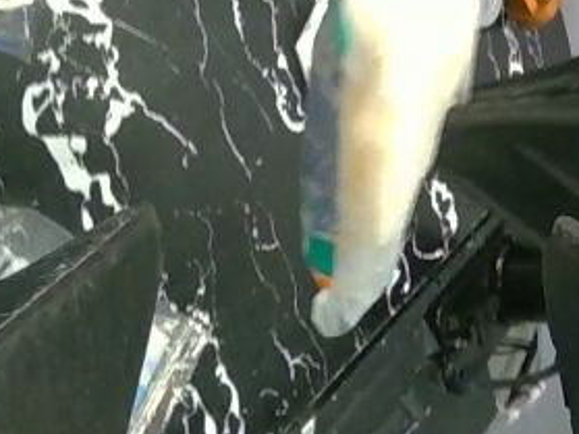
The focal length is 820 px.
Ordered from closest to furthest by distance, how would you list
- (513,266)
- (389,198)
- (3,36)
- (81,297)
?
(81,297)
(389,198)
(3,36)
(513,266)

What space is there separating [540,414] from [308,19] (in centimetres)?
40.0

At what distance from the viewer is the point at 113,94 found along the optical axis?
356 millimetres

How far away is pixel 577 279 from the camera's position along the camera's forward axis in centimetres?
12.1

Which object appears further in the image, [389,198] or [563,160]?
[563,160]

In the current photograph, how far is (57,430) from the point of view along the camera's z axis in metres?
0.107

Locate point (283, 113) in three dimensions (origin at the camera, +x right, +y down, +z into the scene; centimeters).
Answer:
(-0.3, -5.6, 43.7)

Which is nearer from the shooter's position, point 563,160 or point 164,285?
point 563,160

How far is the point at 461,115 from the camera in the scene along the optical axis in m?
0.231

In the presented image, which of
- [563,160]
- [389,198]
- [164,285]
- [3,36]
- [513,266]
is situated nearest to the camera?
[389,198]

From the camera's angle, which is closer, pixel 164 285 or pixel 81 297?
pixel 81 297

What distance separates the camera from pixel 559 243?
132 mm

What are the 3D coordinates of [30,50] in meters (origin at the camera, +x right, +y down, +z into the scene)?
(-0.102, -0.066, 0.324)

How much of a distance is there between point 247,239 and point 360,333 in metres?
0.109

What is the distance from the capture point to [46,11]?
1.087 ft

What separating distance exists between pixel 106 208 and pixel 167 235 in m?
0.035

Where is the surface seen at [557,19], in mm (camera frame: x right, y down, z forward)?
(244, -179, 709)

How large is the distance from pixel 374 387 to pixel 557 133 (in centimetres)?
30.4

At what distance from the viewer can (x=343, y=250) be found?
0.211 m

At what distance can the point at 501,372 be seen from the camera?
61.3 centimetres

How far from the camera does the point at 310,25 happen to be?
0.442 m

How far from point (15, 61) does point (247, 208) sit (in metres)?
0.140

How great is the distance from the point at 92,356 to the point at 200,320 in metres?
0.278
